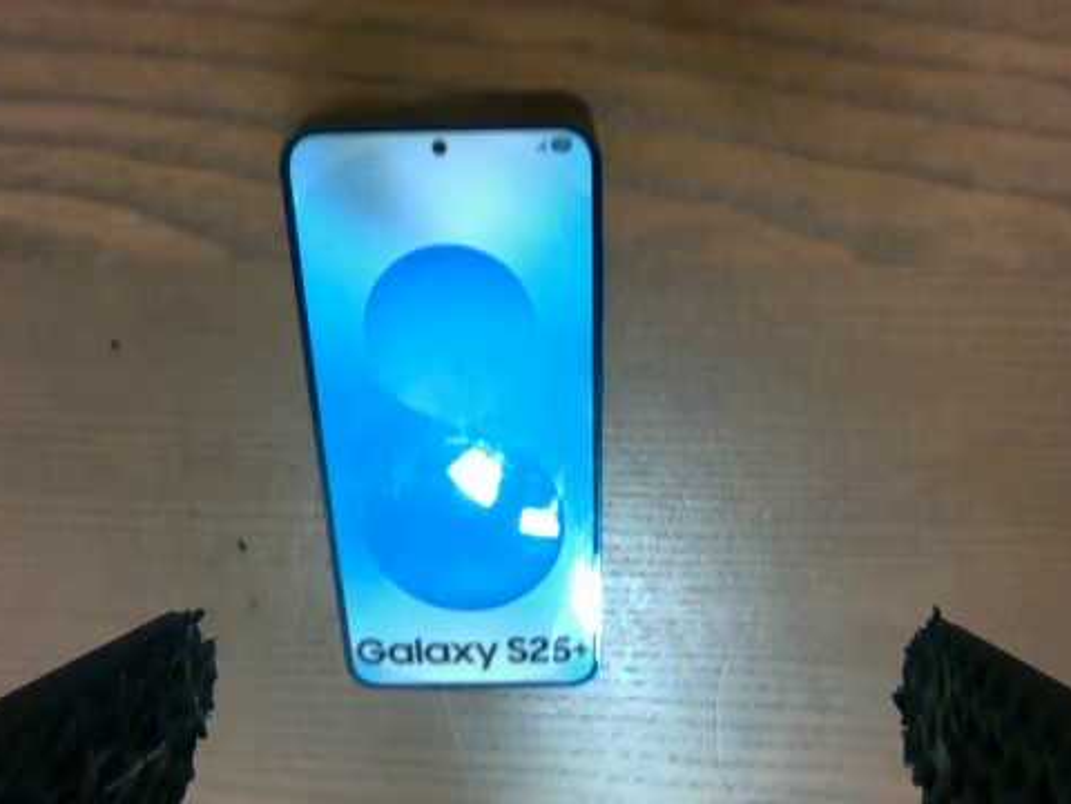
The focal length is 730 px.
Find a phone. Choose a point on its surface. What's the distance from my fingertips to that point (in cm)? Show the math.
Where the fingertips would meet: at (555, 659), depth ≈ 9.5 cm
Phone: at (440, 202), depth ≈ 17.0 cm
Ahead = object depth - fingertip depth = 17.0 - 9.5 = 7.5 cm
Right of the fingertips ≈ -2.8 cm
Down from the fingertips ≈ -8.1 cm
Straight-line distance = √(ahead² + right² + down²) = √(7.5² + (-2.8)² + (-8.1)²) = 11.4 cm
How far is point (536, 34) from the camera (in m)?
0.168
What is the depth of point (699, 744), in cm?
23.5
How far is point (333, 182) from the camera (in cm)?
16.9
